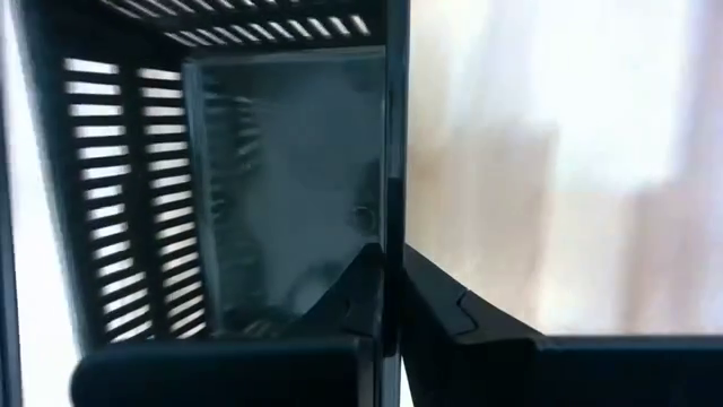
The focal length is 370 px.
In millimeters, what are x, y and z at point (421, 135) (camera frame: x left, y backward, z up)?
(-27, -162, 29)

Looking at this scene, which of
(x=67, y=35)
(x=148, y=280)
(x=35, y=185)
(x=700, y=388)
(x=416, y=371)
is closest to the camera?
(x=700, y=388)

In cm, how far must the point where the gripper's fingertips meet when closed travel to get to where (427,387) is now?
4.0

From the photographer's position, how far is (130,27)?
15.7cm

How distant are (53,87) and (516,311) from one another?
20.2 cm

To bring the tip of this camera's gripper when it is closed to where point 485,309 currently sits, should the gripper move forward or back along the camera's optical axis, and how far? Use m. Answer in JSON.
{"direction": "back", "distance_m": 0.041}

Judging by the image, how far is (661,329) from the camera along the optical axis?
0.150 metres

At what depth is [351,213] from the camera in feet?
0.569

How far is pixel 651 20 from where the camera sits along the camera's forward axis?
0.142 meters

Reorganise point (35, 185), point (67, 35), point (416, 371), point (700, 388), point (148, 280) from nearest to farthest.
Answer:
1. point (700, 388)
2. point (416, 371)
3. point (67, 35)
4. point (148, 280)
5. point (35, 185)

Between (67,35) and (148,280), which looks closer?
(67,35)

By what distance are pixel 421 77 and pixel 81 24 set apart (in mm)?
135

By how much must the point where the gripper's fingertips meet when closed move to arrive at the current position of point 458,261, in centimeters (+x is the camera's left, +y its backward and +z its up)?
(-3.3, -5.5, -0.8)

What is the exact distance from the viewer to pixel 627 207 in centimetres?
14.9

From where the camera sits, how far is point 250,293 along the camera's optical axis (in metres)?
0.189

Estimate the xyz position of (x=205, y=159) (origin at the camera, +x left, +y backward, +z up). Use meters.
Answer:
(0.077, -0.185, 0.021)

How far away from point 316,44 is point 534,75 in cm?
9.5

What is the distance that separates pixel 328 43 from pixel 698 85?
0.488 ft

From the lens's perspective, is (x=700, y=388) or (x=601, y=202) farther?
(x=601, y=202)

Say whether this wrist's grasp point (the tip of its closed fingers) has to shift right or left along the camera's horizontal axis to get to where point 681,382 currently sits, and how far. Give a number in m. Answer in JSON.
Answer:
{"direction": "right", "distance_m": 0.021}

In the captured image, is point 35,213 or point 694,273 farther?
point 35,213

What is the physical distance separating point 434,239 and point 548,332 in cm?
6.3

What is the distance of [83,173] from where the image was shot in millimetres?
142

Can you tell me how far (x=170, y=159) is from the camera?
0.579 feet

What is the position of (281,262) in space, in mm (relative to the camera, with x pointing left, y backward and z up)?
(39, -184, -30)

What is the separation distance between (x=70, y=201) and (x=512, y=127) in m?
0.177

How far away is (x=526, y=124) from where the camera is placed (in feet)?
0.503
